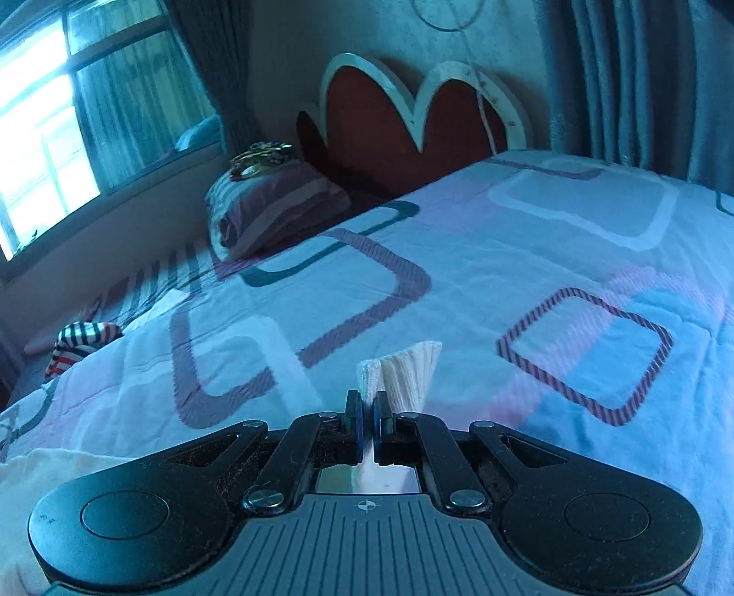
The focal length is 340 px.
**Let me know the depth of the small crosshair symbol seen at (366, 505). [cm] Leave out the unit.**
5.5

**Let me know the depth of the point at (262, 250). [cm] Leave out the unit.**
122.0

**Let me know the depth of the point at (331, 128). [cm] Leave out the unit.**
136.0

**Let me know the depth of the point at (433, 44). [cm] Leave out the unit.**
76.8

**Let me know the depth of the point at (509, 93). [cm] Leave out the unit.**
62.0

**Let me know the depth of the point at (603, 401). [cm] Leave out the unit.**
16.2

